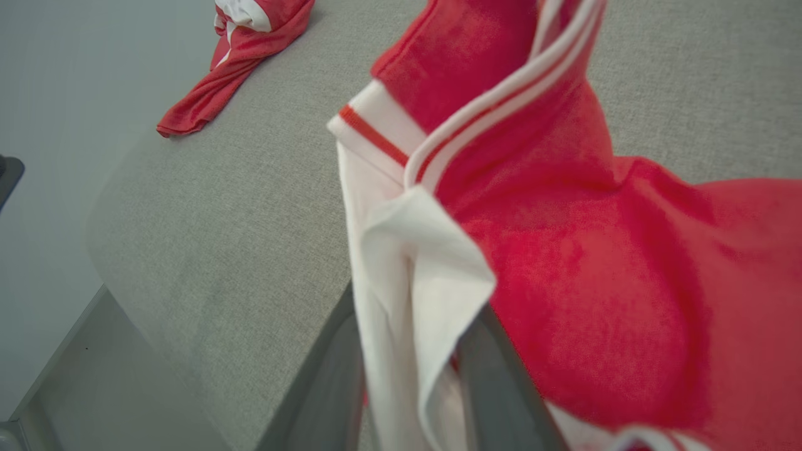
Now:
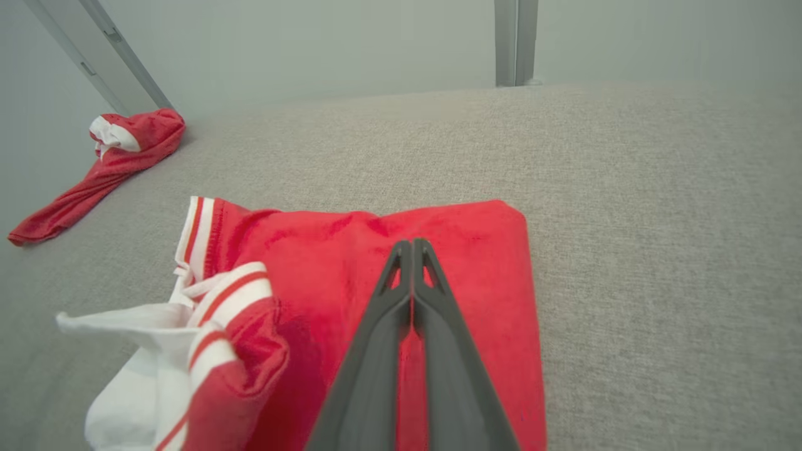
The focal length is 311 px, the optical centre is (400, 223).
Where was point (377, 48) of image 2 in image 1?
out of view
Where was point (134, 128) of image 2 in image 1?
[264, 1]
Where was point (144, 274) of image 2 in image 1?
[310, 192]
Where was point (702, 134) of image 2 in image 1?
out of view
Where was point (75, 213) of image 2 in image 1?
[215, 105]
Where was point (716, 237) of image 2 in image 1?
out of view
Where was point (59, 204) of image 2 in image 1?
[198, 94]
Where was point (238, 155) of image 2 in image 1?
[389, 39]
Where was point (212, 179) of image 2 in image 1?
[363, 73]
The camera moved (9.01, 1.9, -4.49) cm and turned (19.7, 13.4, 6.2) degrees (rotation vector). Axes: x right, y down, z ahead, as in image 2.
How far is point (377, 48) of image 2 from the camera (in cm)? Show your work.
Match in image 1: out of view, so can't triangulate
Estimated depth ≈ 64.4 cm
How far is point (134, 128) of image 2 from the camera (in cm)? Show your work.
Match in image 1: (264, 1)
Lens distortion: too large to triangulate
Estimated depth ≈ 34.7 cm
